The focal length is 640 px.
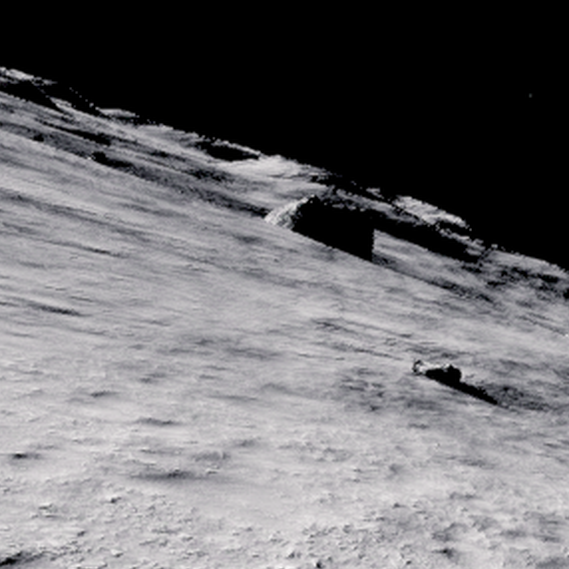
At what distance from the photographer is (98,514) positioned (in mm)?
5270

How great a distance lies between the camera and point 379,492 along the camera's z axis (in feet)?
24.3

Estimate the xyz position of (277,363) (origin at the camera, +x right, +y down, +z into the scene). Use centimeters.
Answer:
(-7, 187, 1461)

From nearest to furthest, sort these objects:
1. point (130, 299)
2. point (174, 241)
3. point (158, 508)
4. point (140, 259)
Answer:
point (158, 508)
point (130, 299)
point (140, 259)
point (174, 241)

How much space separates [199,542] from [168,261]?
21629 millimetres

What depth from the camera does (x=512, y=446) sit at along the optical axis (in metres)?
12.6

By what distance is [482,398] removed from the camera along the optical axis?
17.7 m

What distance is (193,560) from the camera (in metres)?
4.77

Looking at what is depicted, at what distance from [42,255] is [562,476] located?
1512cm

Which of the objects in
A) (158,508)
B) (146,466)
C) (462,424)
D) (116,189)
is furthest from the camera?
(116,189)

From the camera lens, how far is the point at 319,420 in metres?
10.6

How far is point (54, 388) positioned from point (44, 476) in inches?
118

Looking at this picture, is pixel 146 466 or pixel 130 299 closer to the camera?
pixel 146 466

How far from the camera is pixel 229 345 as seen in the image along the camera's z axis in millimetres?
15068

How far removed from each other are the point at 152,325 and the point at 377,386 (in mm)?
5348

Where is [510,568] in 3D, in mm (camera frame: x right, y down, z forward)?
(2247, 2838, 5817)

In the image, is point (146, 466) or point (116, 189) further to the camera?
point (116, 189)

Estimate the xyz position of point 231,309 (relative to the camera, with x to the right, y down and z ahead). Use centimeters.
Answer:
(-147, 89, 2026)

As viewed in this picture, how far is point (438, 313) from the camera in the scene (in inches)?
1565

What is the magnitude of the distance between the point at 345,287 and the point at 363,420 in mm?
26945

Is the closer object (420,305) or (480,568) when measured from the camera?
(480,568)

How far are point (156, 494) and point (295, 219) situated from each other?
70939 mm

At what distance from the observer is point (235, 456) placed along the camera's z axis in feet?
25.0
